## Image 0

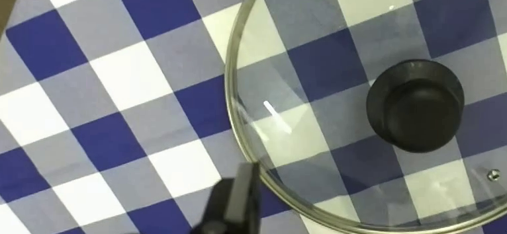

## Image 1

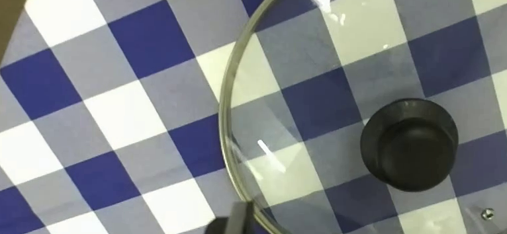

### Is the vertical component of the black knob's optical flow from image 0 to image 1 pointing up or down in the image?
down

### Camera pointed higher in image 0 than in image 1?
no

